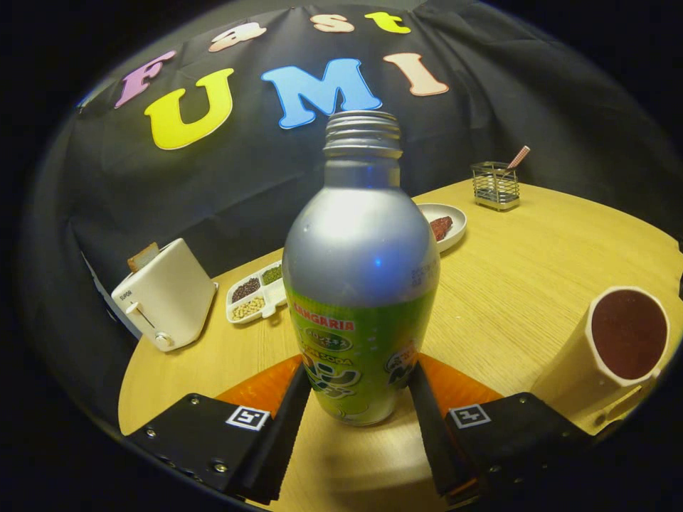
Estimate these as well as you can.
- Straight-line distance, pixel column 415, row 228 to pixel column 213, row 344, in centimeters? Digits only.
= 36.9
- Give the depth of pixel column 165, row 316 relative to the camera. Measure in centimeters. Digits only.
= 28.3
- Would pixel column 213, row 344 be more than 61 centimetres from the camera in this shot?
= No
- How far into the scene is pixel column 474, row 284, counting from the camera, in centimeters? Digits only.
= 24.8
